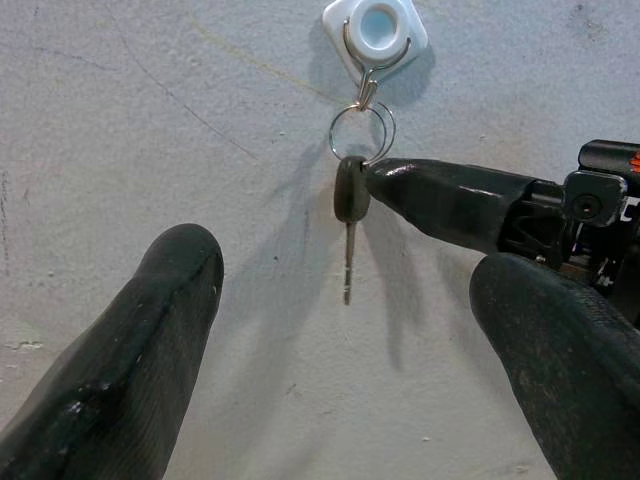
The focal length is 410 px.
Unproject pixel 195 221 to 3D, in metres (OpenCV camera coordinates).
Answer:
(-0.071, -0.010, 0.221)

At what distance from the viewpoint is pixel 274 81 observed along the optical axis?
20.2 centimetres

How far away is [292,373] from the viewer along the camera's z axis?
261 mm

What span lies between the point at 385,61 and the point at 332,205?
0.260 feet

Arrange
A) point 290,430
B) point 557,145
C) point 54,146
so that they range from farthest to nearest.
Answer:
point 290,430
point 557,145
point 54,146

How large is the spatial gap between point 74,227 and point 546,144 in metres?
0.27

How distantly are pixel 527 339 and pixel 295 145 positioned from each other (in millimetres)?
161

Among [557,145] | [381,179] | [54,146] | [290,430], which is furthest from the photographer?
[290,430]

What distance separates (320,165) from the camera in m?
0.22

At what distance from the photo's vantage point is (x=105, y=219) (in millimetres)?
215

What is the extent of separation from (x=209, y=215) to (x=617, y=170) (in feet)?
0.59

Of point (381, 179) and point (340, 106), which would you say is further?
point (340, 106)

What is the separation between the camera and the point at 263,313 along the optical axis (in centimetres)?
24.5

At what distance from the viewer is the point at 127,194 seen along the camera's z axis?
0.21 meters

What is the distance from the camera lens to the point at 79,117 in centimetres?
19.8

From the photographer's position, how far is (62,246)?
0.711 ft

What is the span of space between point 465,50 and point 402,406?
22.7 cm

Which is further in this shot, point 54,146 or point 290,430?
point 290,430

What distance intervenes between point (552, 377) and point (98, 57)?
0.22 metres

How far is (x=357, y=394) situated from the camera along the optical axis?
27.3 cm

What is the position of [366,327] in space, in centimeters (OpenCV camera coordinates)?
(2.6, 5.6, 25.7)

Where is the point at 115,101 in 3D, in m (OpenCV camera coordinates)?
(-0.103, -0.068, 0.197)

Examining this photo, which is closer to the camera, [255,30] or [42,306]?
[255,30]
